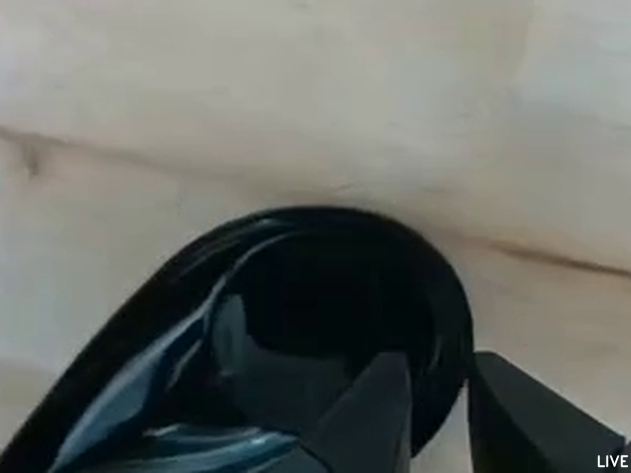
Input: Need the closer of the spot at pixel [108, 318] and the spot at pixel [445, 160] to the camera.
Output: spot at pixel [445, 160]
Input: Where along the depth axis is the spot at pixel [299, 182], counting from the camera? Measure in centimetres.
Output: 12
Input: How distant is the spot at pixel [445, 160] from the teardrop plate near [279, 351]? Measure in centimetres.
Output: 4
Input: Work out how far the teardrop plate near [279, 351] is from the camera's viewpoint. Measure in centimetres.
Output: 12
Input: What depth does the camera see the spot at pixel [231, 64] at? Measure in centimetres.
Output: 12
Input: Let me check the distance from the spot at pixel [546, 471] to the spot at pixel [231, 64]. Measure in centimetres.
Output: 8
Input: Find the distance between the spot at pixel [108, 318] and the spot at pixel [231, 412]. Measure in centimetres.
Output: 3
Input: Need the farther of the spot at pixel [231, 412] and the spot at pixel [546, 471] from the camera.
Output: spot at pixel [231, 412]
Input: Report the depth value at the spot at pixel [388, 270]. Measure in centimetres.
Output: 12
